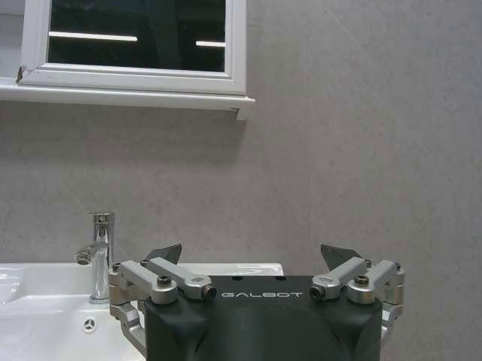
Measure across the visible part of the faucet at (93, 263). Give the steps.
Physical span ≈ 19.2 cm
Opposite edges: (90, 302), (97, 212)
Span in pixels = √((97 − 90)² + (302 − 212)²) = 90 px
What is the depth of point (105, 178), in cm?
70.2
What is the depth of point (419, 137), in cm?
78.3
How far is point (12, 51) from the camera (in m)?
0.710
